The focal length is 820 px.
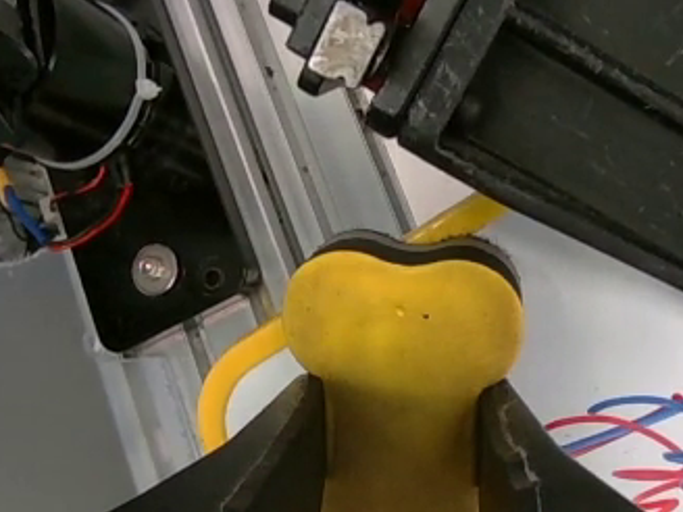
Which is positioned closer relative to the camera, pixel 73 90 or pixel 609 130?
pixel 609 130

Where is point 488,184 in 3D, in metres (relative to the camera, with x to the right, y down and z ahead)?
(0.022, -0.010, 0.119)

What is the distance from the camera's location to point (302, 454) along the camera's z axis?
0.370ft

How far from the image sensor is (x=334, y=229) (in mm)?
304

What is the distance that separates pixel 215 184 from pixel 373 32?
223 millimetres

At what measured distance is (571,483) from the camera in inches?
3.57

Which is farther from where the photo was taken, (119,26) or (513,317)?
(119,26)

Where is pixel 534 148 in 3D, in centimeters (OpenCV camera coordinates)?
(3.0, -1.7, 12.6)

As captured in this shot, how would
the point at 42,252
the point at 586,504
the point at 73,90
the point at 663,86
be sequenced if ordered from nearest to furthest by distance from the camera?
the point at 586,504, the point at 663,86, the point at 73,90, the point at 42,252

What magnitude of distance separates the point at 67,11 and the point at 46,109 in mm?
33

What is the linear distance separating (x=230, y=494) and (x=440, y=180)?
0.210m

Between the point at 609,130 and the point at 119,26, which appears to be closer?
the point at 609,130

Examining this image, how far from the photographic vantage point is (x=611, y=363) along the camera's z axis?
0.147m

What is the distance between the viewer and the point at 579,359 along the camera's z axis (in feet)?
0.487

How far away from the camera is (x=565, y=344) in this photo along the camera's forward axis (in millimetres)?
149

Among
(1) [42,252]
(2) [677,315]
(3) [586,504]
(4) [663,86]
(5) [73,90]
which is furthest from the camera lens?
(1) [42,252]

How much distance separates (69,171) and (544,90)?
0.256 meters

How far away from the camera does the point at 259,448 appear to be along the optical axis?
106 millimetres

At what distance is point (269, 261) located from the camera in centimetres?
30.8

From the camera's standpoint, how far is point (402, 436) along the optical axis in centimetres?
13.8

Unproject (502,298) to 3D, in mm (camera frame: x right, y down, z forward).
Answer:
(26, 7, 130)

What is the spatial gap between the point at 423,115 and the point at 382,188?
7.26 inches

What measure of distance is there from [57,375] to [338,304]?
0.808ft
